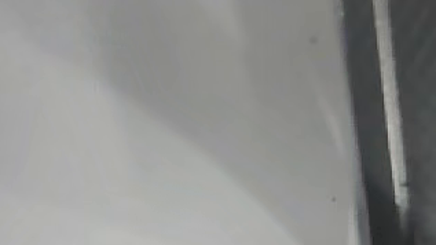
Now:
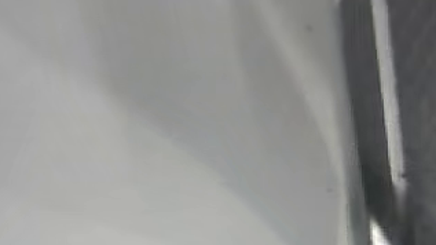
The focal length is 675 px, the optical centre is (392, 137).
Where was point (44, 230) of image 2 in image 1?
[51, 239]
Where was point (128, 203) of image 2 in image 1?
[134, 212]
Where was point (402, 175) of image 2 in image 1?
[404, 184]
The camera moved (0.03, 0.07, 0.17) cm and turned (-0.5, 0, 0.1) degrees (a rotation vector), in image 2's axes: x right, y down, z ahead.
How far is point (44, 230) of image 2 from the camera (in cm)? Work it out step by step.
Match in image 1: (51, 239)
Lens distortion: too large to triangulate
Depth ≈ 11.3 cm
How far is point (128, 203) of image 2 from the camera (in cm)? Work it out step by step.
Match in image 1: (134, 212)
Lens distortion: small
Corrected for the turn = (134, 212) rotated by (0.5, 0, -0.1) degrees = (134, 206)
Parallax in x = 134 − 128 = 6 px, too small to triangulate
Depth ≈ 11.2 cm
